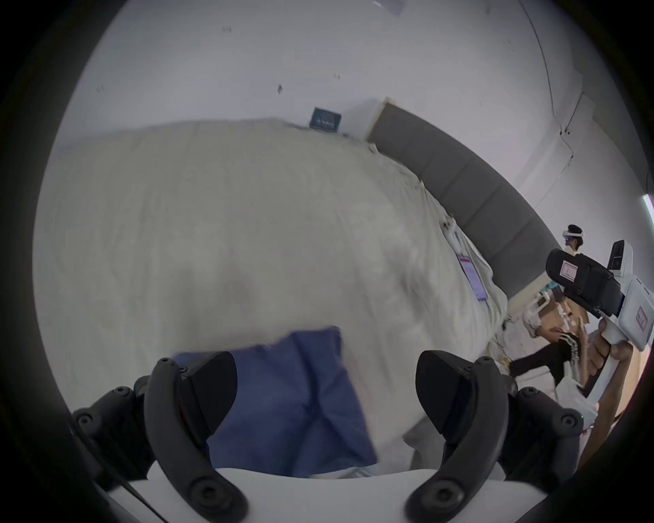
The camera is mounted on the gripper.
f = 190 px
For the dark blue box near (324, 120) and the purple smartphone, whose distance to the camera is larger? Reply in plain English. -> In this photo, of the dark blue box near (324, 120) and the purple smartphone, the more distant one is the dark blue box.
